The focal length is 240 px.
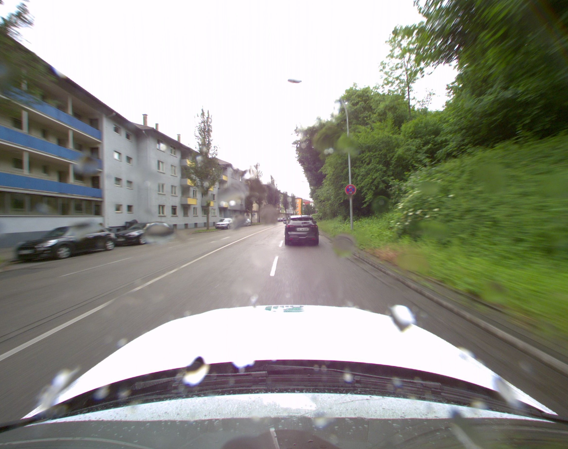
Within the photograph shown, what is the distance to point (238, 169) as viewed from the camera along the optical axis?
53834 mm

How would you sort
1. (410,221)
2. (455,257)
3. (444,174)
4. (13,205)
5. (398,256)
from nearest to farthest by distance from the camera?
(455,257) → (398,256) → (410,221) → (444,174) → (13,205)

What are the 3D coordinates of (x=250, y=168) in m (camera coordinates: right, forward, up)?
(-7.32, 50.72, 11.92)

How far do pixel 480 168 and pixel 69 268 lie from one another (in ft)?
49.6

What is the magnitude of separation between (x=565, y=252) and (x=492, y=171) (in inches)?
204

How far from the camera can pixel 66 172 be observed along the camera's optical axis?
19093 mm

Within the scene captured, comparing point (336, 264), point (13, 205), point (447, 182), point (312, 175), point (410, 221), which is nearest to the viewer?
point (336, 264)

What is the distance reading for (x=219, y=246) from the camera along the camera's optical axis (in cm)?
1261

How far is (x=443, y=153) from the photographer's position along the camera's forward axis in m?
16.9

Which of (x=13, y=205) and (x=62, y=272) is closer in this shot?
(x=62, y=272)

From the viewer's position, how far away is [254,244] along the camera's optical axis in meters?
13.3

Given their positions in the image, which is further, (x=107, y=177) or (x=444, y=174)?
(x=107, y=177)

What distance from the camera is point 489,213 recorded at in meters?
5.71

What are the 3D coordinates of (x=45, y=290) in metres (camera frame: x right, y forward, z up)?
(-5.42, 5.37, -1.47)

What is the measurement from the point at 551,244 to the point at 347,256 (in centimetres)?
540

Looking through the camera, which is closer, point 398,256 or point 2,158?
point 398,256

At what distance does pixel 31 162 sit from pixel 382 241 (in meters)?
23.1

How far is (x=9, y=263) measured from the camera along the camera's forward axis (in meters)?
9.28

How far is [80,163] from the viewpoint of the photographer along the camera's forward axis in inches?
806

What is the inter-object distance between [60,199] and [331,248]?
70.4 feet

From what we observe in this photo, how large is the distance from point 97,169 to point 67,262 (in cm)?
1558

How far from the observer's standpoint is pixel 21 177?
14.2 metres

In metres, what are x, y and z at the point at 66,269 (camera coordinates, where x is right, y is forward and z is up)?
(-7.20, 7.80, -1.44)
